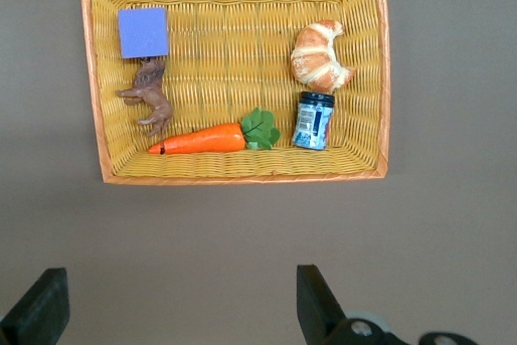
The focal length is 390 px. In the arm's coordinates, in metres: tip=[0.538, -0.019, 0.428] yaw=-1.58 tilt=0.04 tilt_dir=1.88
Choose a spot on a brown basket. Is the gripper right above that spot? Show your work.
Brown basket: pixel (237, 17)
Where the gripper would land: (210, 136)
Gap right in the image ≈ 0.040 m
Gap up in the image ≈ 0.166 m
Image right, in the arm's axes = (cos(yaw), sin(yaw)) = (cos(-1.58), sin(-1.58)) = (-0.009, -1.000)
Image up, in the arm's axes = (-sin(yaw), cos(yaw)) = (1.000, -0.009)
Move = gap right × image right + gap up × image up = 0.040 × (-0.009, -1.000) + 0.166 × (1.000, -0.009) = (0.166, -0.041) m
New position = tip + move = (0.538, -0.019) + (0.166, -0.041) = (0.704, -0.060) m
Distance to move = √(0.166² + (-0.041)²) = 0.171 m
Lined up (within 0.02 m)? 0.171 ≥ 0.02, so no
